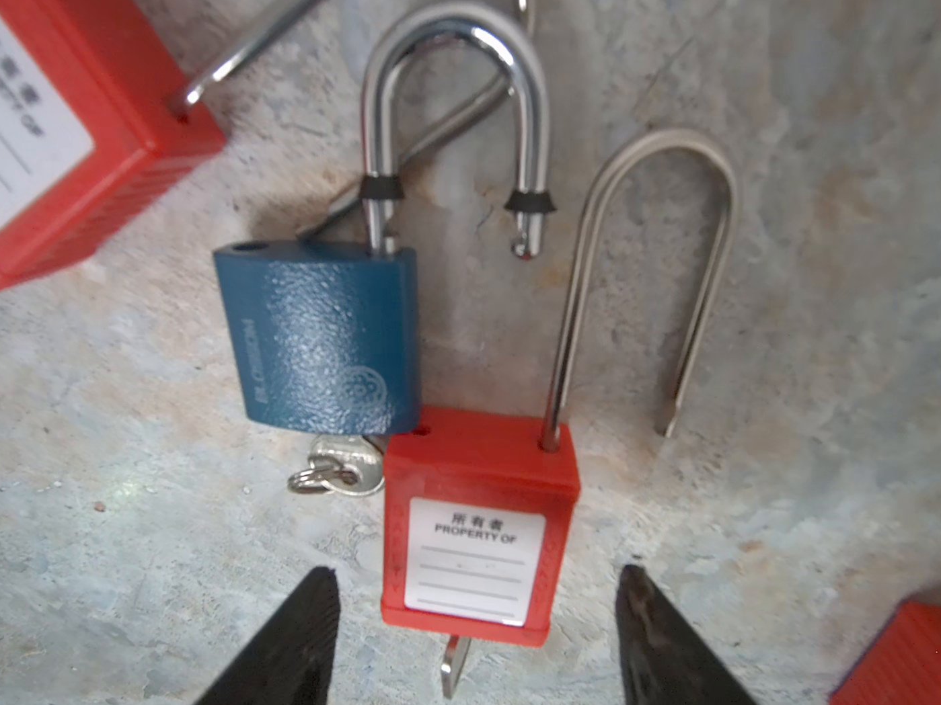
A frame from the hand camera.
If the shackle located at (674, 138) is handed over to where the red padlock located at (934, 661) sits, which way does it travel in the image, right or left? Answer in JSON. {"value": "right"}
From the viewpoint of someone looking back toward the camera, is the shackle right of the red padlock? Answer in JSON. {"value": "yes"}
